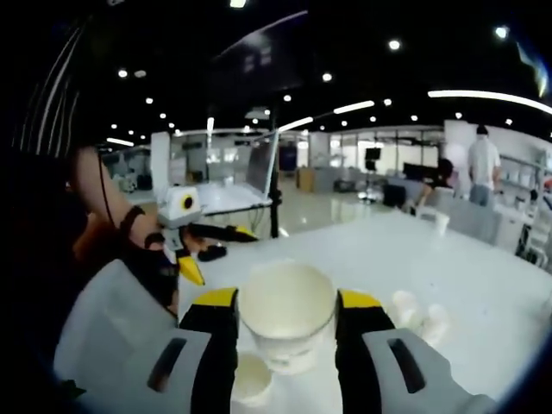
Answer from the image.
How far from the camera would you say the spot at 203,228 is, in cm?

30.0 cm

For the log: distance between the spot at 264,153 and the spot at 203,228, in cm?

43.7 cm

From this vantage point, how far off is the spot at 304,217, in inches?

137.0 in

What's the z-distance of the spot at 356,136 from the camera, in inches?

207.1 in

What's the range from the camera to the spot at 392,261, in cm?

49.2 cm

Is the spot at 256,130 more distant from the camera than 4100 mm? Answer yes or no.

yes

